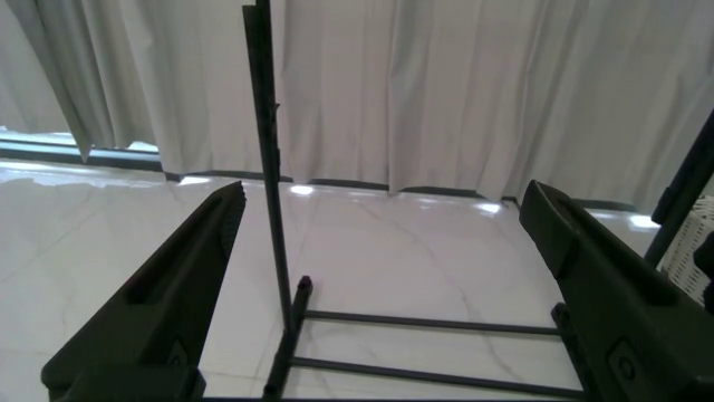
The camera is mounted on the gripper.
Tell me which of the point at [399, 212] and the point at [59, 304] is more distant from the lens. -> The point at [399, 212]
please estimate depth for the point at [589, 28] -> Approximately 1.15 m
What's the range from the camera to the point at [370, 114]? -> Approximately 1.44 m
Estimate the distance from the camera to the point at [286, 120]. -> Approximately 1.42 m
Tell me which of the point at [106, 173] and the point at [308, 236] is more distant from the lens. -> The point at [106, 173]
